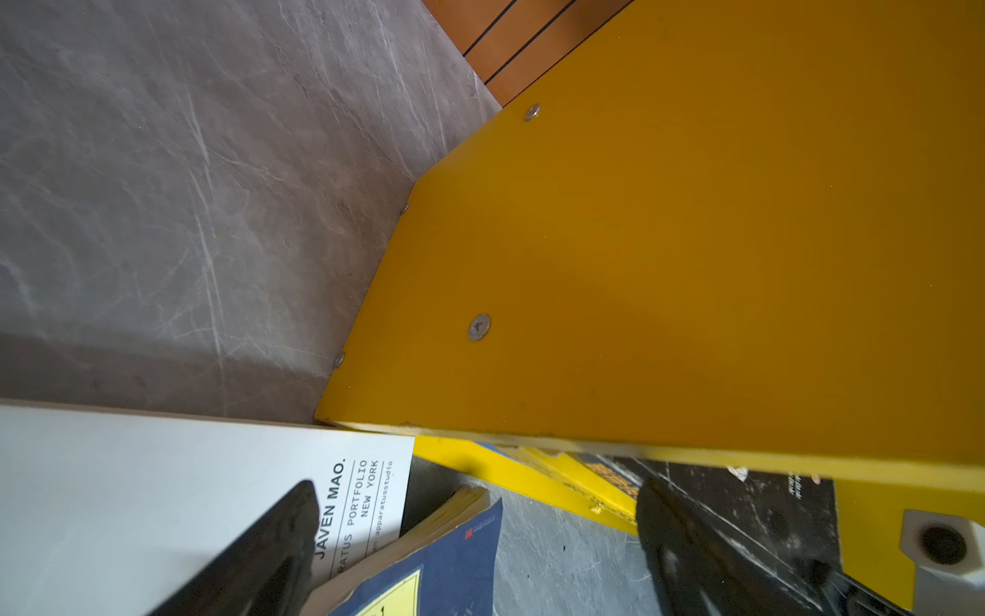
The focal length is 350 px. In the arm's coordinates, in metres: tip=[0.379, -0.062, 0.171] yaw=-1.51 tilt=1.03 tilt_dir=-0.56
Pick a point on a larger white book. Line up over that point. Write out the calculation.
Larger white book: pixel (131, 495)
Going straight down, the gripper lands at: (312, 465)
Offset right in the picture ≈ -0.065 m
Offset up in the picture ≈ -0.005 m
Picture right, in the arm's axes = (cos(yaw), sin(yaw)) = (cos(-1.51), sin(-1.51)) = (0.061, -0.998)
Picture up, in the arm's axes = (-sin(yaw), cos(yaw)) = (0.998, 0.061)
Move = offset right × picture right + offset up × picture up = -0.065 × (0.061, -0.998) + (-0.005) × (0.998, 0.061) = (-0.009, 0.065) m
New position = tip + move = (0.379, -0.062) + (-0.009, 0.065) = (0.370, 0.003) m
Length of the move = √((-0.009)² + 0.065²) = 0.066 m
Already lined up (within 0.02 m)? 0.066 ≥ 0.02, so no
